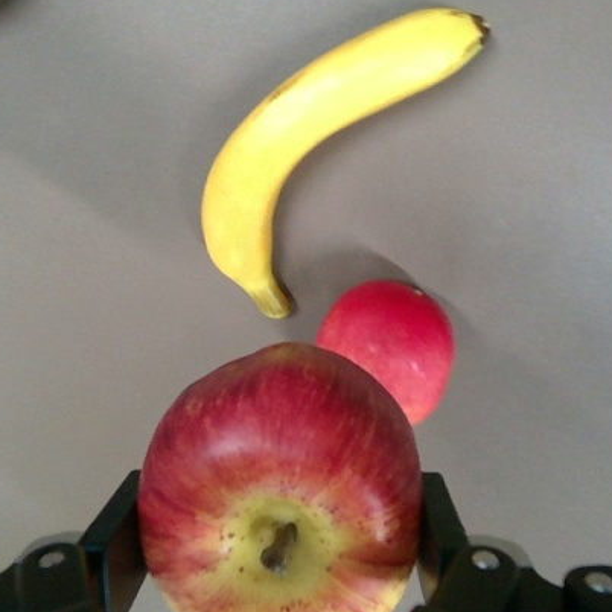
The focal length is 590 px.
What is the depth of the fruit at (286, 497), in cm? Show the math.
Physical span ~ 6.4 cm
Opposite edges: (139, 497), (420, 497)
Span in the image = 420 - 139 = 281 px
Distance = focal length * physical span / span in the image = 590 * 6.4 / 281 = 13.4 cm
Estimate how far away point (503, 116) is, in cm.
31.3
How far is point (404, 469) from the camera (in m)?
0.132
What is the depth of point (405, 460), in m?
0.134
